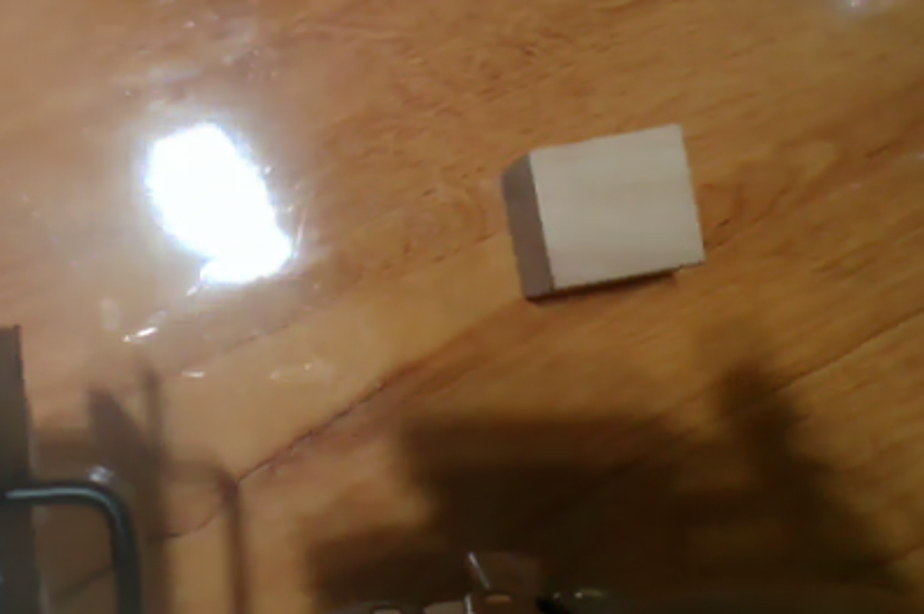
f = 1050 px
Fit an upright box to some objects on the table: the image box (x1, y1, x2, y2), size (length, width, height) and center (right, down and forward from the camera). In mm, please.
- wooden block: [503, 126, 705, 298], [55, 47, 50], [44, -31, 377] mm

